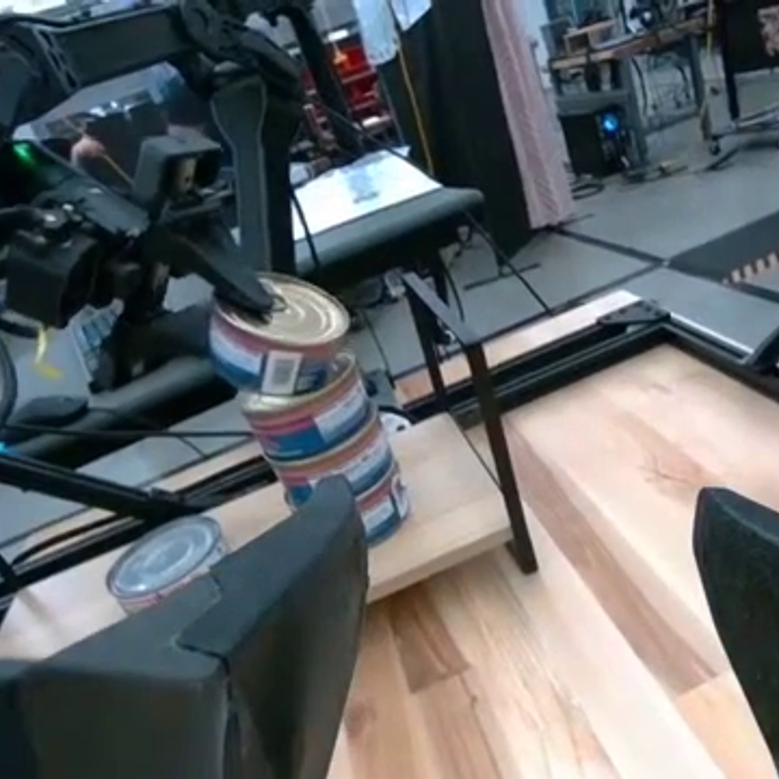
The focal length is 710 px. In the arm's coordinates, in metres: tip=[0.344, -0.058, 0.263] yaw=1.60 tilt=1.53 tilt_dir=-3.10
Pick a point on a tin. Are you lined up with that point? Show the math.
Tin: at (273, 353)
Where the gripper would land if lowered straight down: below the image
Error right in the image ≈ -0.150 m
Error up in the image ≈ 0.307 m
Image right, in the arm's axes = (cos(yaw), sin(yaw)) = (cos(1.60), sin(1.60)) = (-0.029, 1.000)
Image up, in the arm's axes = (-sin(yaw), cos(yaw)) = (-1.000, -0.029)
Move = error right * image right + error up * image up = -0.150 * (-0.029, 1.000) + 0.307 * (-1.000, -0.029) = (-0.303, -0.159) m
Target = tip + move = (0.344, -0.058) + (-0.303, -0.159) = (0.041, -0.217) m
Length of the move = sqrt((-0.303)^2 + (-0.159)^2) = 0.342 m
Lined up (within 0.02 m)? 0.342 >= 0.02, so no
